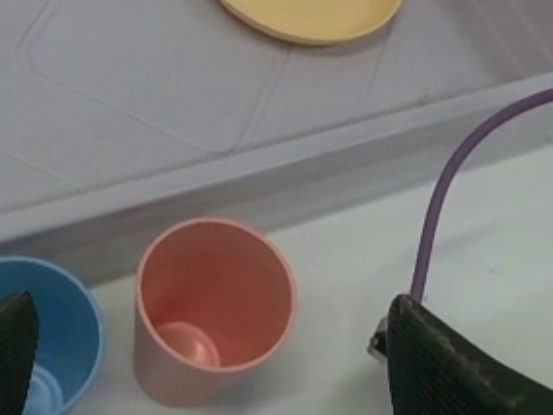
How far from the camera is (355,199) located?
61.2 cm

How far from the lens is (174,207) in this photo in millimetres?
459

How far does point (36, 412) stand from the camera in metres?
0.459

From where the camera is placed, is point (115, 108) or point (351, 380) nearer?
point (351, 380)

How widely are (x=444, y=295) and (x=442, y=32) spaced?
0.882 ft

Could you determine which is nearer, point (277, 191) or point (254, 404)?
point (254, 404)

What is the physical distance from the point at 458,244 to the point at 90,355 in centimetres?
33.7

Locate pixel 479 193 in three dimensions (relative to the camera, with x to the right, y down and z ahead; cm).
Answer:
(17.0, -1.1, 65.1)

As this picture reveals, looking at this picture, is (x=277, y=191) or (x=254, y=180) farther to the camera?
(x=277, y=191)

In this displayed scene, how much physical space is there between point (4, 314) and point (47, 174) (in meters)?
0.432

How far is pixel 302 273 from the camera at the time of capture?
0.565m

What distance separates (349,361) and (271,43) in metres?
0.282

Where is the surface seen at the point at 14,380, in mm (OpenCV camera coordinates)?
(-45, 30, 128)

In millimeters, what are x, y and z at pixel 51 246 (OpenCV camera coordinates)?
(-129, 22, 433)

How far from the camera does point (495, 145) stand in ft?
2.242

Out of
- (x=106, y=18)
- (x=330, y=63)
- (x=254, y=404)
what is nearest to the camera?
(x=254, y=404)

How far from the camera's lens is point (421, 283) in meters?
0.560

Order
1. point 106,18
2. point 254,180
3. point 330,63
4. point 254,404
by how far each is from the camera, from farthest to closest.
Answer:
point 330,63 > point 106,18 > point 254,404 > point 254,180

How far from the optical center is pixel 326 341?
54.4cm

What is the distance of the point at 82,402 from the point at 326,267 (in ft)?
0.665

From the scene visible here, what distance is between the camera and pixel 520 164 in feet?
2.232

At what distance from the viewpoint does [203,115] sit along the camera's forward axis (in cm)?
60.4

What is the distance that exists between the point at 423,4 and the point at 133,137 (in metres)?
0.326
